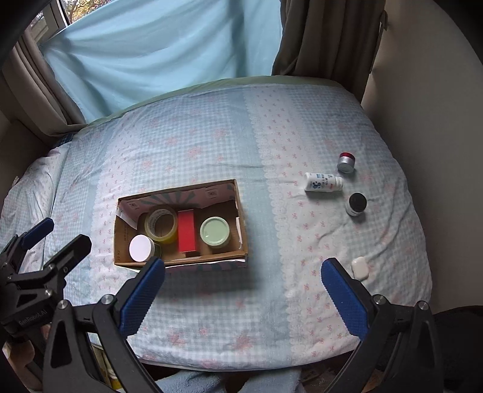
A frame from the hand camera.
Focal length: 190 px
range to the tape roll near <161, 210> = 18.2 inches
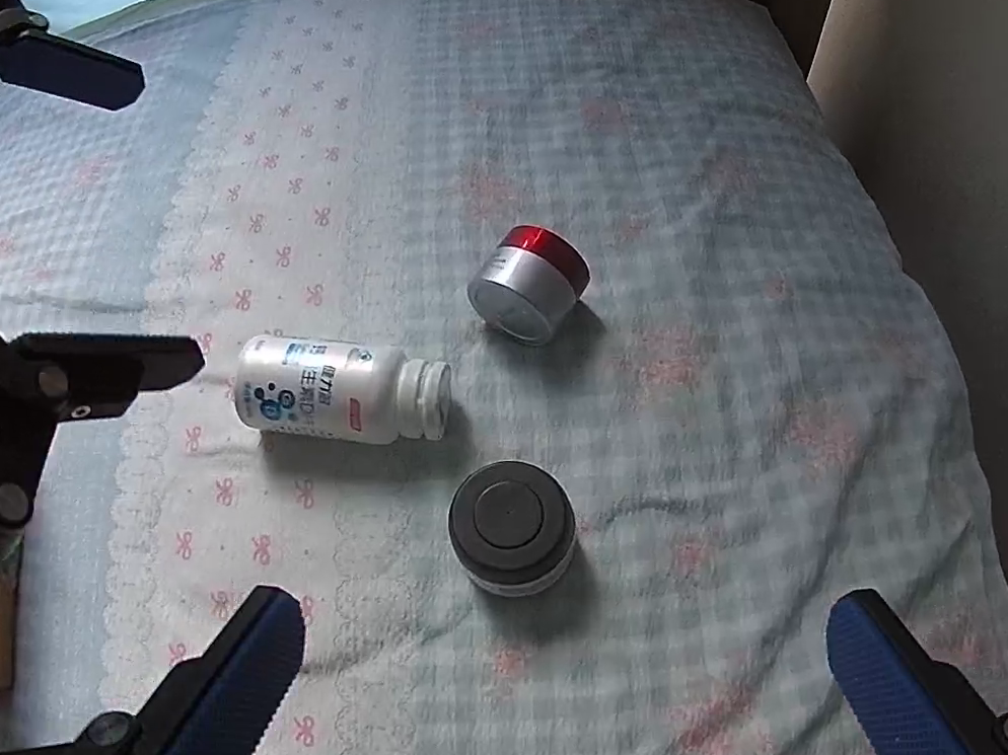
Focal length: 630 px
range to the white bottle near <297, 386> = 10.9 inches
